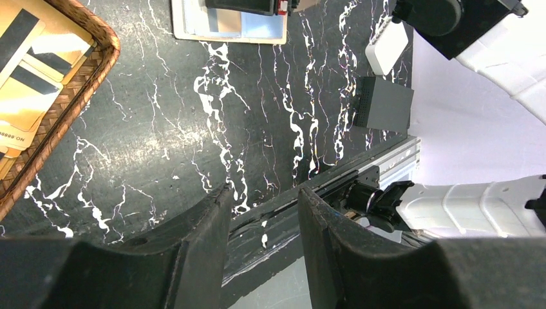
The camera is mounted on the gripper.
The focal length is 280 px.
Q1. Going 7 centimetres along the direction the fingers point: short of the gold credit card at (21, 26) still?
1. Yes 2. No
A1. 1.

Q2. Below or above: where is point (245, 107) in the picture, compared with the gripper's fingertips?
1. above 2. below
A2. 1.

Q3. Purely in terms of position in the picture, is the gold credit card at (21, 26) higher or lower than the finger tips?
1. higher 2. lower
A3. 1.

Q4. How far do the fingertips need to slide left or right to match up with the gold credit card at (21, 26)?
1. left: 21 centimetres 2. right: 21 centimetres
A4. 1.

